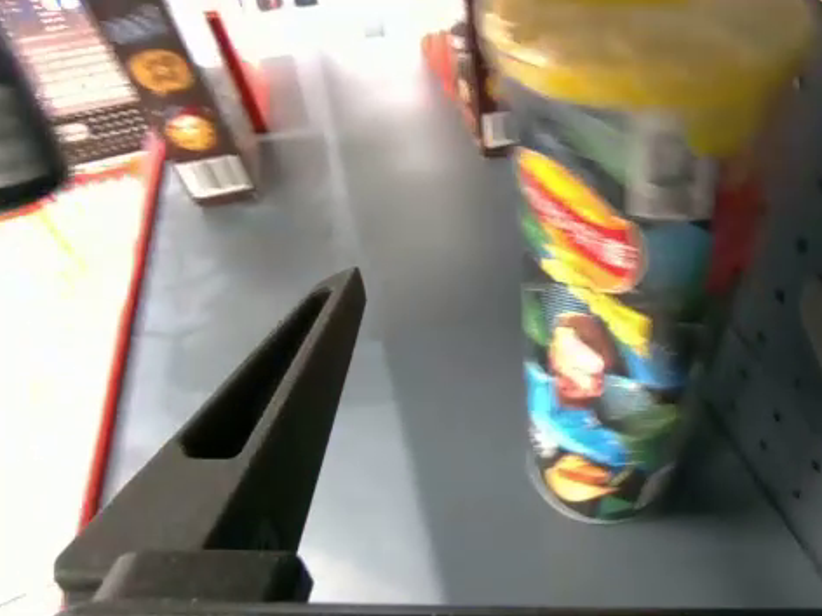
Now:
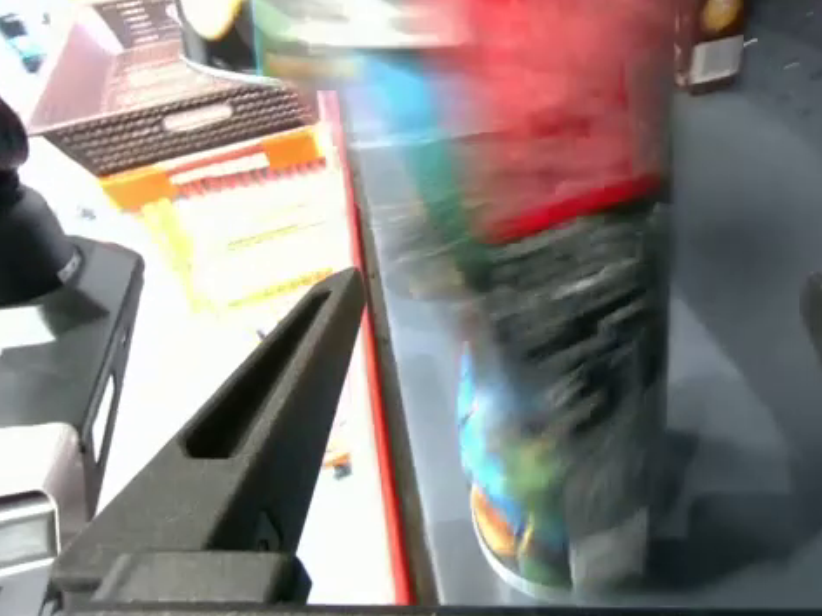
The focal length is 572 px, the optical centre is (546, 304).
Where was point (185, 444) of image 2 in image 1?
on the gripper
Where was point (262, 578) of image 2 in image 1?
on the gripper
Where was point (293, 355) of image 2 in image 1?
on the gripper
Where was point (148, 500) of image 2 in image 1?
on the gripper
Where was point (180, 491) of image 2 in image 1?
on the gripper
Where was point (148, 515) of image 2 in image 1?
on the gripper
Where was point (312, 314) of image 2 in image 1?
on the gripper
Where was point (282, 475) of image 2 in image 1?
on the gripper
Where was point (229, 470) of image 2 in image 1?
on the gripper
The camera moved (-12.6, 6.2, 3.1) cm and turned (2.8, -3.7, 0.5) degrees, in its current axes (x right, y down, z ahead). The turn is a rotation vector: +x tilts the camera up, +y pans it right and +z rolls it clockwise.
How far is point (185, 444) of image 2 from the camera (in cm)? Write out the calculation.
Match in image 1: it moves with the camera, so can't triangulate
Estimated depth ~ 7.6 cm
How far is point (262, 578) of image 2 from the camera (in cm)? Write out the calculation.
Match in image 1: it moves with the camera, so can't triangulate
Estimated depth ~ 6.0 cm
